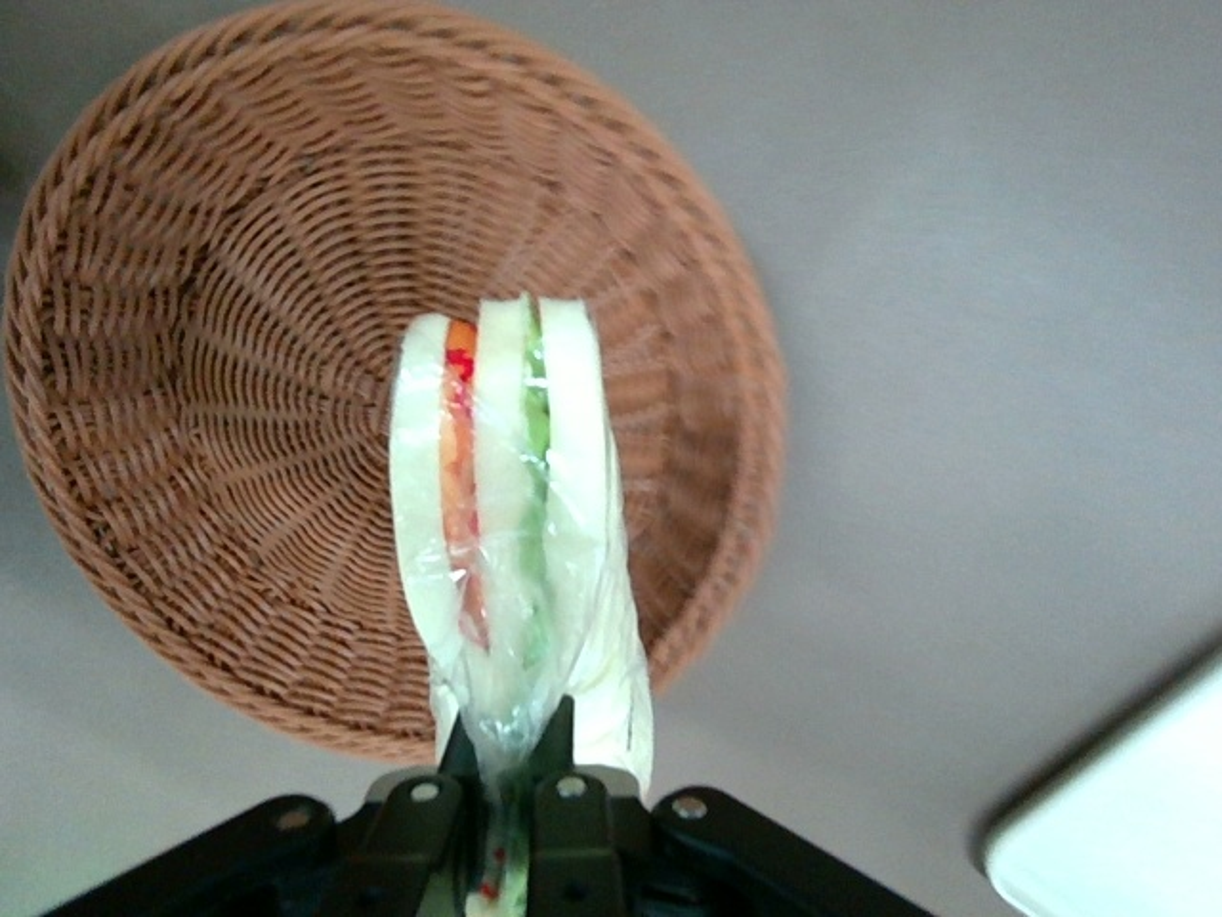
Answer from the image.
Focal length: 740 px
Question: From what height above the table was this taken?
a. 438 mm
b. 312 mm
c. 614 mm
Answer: b

